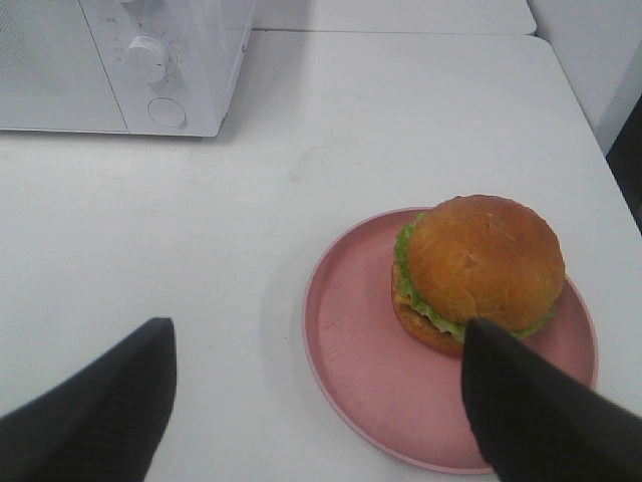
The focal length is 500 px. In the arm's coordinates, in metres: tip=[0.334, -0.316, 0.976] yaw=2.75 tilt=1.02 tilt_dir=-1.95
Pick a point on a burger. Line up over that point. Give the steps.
Burger: at (482, 263)
Where the gripper would land: below the image
Error right in the image ≈ 0.106 m
Error up in the image ≈ 0.124 m
Image right, in the arm's axes = (cos(yaw), sin(yaw)) = (cos(2.75), sin(2.75)) = (-0.924, 0.382)
Image up, in the arm's axes = (-sin(yaw), cos(yaw)) = (-0.382, -0.924)
Move = error right * image right + error up * image up = 0.106 * (-0.924, 0.382) + 0.124 * (-0.382, -0.924) = (-0.145, -0.074) m
Goal = tip + move = (0.334, -0.316) + (-0.145, -0.074) = (0.189, -0.390) m
Distance to move = sqrt((-0.145)^2 + (-0.074)^2) = 0.163 m
Lined up before the move (within 0.02 m)? 0.163 >= 0.02, so no
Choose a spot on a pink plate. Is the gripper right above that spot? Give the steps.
Pink plate: at (361, 342)
Where the gripper would land: below the image
Error right in the image ≈ 0.036 m
Error up in the image ≈ 0.110 m
Image right, in the arm's axes = (cos(yaw), sin(yaw)) = (cos(2.75), sin(2.75)) = (-0.924, 0.382)
Image up, in the arm's axes = (-sin(yaw), cos(yaw)) = (-0.382, -0.924)
Move = error right * image right + error up * image up = 0.036 * (-0.924, 0.382) + 0.110 * (-0.382, -0.924) = (-0.075, -0.088) m
Goal = tip + move = (0.334, -0.316) + (-0.075, -0.088) = (0.259, -0.404) m
Distance to move = sqrt((-0.075)^2 + (-0.088)^2) = 0.116 m
Lined up (within 0.02 m)? 0.116 >= 0.02, so no
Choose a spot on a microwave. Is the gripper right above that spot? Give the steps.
Microwave: at (151, 60)
Where the gripper would land: below the image
Error right in the image ≈ -0.141 m
Error up in the image ≈ 0.328 m
Image right, in the arm's axes = (cos(yaw), sin(yaw)) = (cos(2.75), sin(2.75)) = (-0.924, 0.382)
Image up, in the arm's axes = (-sin(yaw), cos(yaw)) = (-0.382, -0.924)
Move = error right * image right + error up * image up = -0.141 * (-0.924, 0.382) + 0.328 * (-0.382, -0.924) = (0.005, -0.357) m
Goal = tip + move = (0.334, -0.316) + (0.005, -0.357) = (0.339, -0.673) m
Distance to move = sqrt(0.005^2 + (-0.357)^2) = 0.357 m
Lined up (within 0.02 m)? 0.357 >= 0.02, so no
